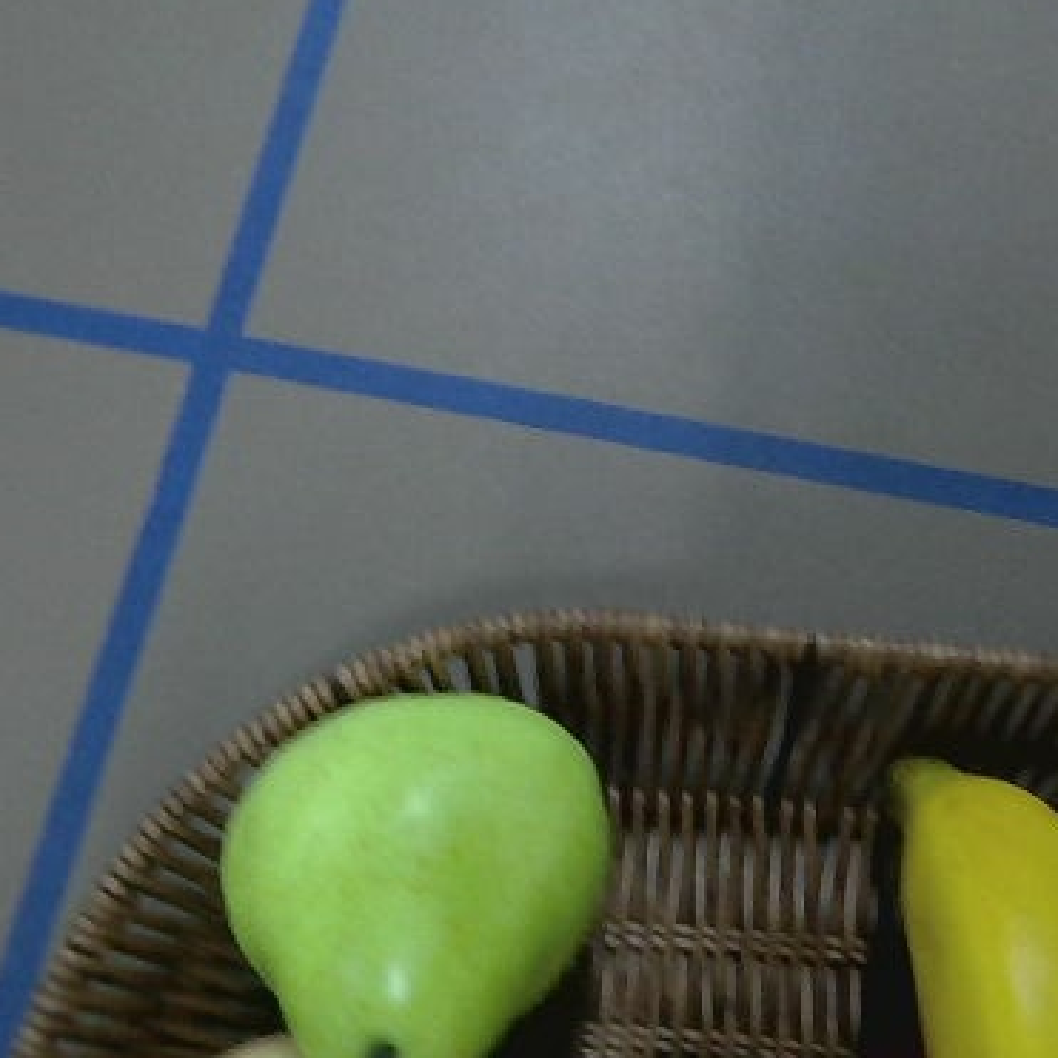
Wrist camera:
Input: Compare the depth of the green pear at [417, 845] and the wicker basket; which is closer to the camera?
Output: green pear
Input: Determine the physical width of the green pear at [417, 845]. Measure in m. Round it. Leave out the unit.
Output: 0.07
